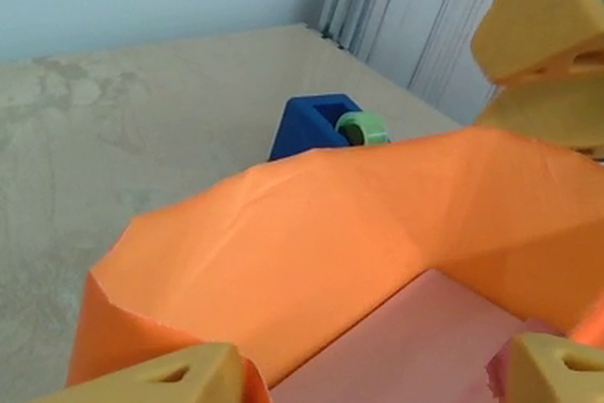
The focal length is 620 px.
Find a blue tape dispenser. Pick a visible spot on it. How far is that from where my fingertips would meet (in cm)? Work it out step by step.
Where the fingertips would meet: at (370, 364), depth ≈ 9.4 cm
Blue tape dispenser: at (319, 123), depth ≈ 45.2 cm
Forward = object depth - fingertip depth = 45.2 - 9.4 = 35.8 cm
Right of the fingertips ≈ -3.4 cm
Down from the fingertips ≈ -4.5 cm
Distance = √(forward² + right² + down²) = √(35.8² + (-3.4)² + (-4.5)²) = 36.2 cm
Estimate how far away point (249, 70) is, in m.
0.639
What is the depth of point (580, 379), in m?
0.075
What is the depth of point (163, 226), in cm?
12.3
